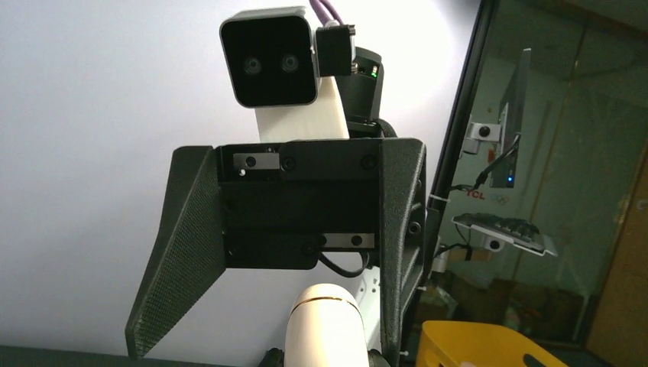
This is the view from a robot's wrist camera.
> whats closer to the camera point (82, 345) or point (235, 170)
Point (235, 170)
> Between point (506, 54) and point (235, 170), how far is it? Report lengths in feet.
9.6 feet
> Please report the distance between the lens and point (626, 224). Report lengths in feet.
9.3 feet
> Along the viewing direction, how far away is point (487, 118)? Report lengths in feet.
8.5 feet
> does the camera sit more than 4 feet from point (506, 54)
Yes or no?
Yes
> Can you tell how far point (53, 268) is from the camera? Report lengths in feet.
2.1 feet
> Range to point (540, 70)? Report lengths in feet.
8.5 feet
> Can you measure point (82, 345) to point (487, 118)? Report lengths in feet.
9.0 feet
